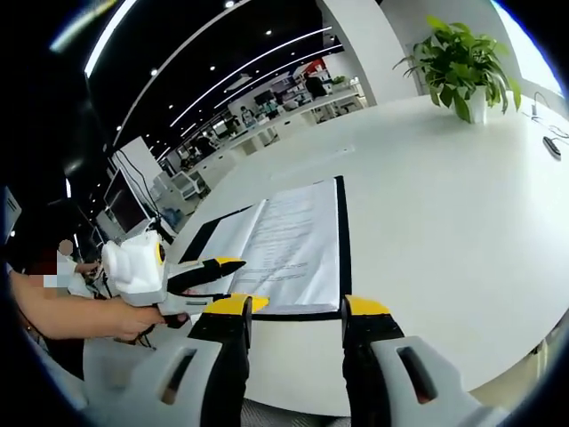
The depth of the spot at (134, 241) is 155 millimeters.
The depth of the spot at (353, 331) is 70 millimeters.
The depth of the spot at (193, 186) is 2939 millimeters.
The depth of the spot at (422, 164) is 311 millimeters.
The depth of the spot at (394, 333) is 62 millimeters.
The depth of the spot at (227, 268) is 268 millimeters.
